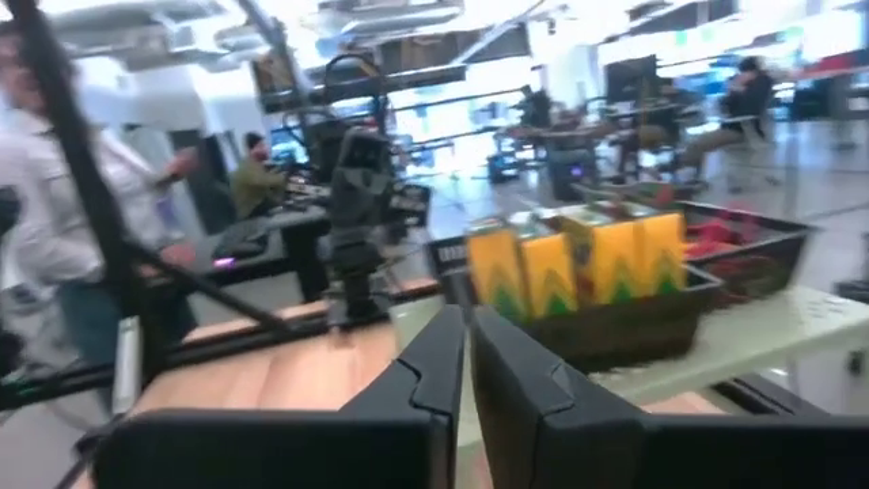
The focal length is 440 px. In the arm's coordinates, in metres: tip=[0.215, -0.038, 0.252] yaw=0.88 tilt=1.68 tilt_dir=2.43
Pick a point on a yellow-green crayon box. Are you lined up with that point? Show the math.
Yellow-green crayon box: pixel (493, 243)
Going straight down, the gripper lands: below the picture
Gap right in the picture ~ 0.025 m
Gap up in the picture ~ 0.165 m
Picture right, in the arm's axes = (cos(yaw), sin(yaw)) = (cos(0.88), sin(0.88)) = (0.637, 0.771)
Picture up, in the arm's axes = (-sin(yaw), cos(yaw)) = (-0.771, 0.637)
Move = gap right * picture right + gap up * picture up = 0.025 * (0.637, 0.771) + 0.165 * (-0.771, 0.637) = (-0.111, 0.124) m
Target = tip + move = (0.215, -0.038) + (-0.111, 0.124) = (0.104, 0.086) m
Length of the move = sqrt((-0.111)**2 + 0.124**2) = 0.166 m
Lined up (within 0.02 m)? 0.166 >= 0.02, so no
